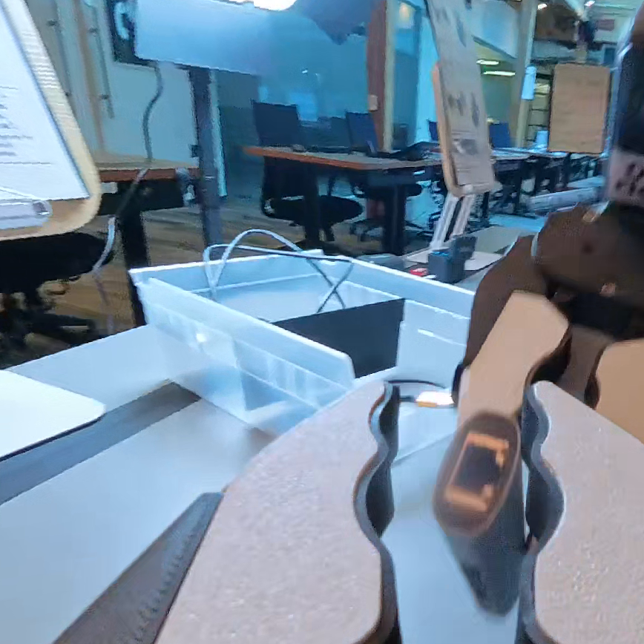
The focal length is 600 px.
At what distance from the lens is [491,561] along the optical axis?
0.489 ft

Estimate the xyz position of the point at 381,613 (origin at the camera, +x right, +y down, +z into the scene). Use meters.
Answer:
(0.007, 0.036, 0.069)

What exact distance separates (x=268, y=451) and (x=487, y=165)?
1388mm

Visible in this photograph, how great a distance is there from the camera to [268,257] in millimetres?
679

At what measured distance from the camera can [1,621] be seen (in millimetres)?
323

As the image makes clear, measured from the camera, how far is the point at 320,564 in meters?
0.08

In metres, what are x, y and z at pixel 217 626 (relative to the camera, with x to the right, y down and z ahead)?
(-0.012, 0.037, 0.072)

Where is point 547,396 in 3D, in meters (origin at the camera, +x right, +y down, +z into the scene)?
(0.045, 0.014, 0.111)

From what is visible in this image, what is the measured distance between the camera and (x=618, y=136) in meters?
0.21

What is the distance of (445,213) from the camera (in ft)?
4.21

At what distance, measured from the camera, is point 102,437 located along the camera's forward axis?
511mm

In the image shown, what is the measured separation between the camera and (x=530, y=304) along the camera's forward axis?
21.8 cm

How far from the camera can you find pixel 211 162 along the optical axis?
0.91 m
